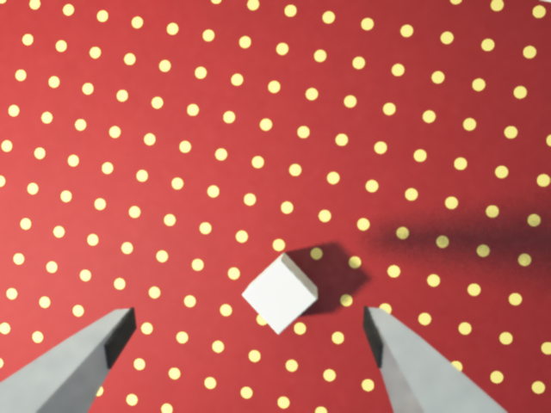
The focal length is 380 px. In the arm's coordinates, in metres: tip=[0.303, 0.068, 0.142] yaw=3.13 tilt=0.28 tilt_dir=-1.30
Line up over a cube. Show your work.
Cube: at (281, 293)
Going straight down, the gripper lands at: (266, 284)
Offset right in the picture ~ 0.007 m
Offset up in the picture ~ -0.003 m
Picture right, in the arm's axes = (cos(yaw), sin(yaw)) = (cos(3.13), sin(3.13)) = (-1.000, 0.012)
Picture up, in the arm's axes = (-sin(yaw), cos(yaw)) = (-0.012, -1.000)
Move = offset right * picture right + offset up * picture up = 0.007 * (-1.000, 0.012) + (-0.003) * (-0.012, -1.000) = (-0.007, 0.003) m
New position = tip + move = (0.303, 0.068) + (-0.007, 0.003) = (0.296, 0.071) m
Distance to move = sqrt((-0.007)**2 + 0.003**2) = 0.008 m
Lined up before moving (within 0.02 m)? 0.008 < 0.02, so yes
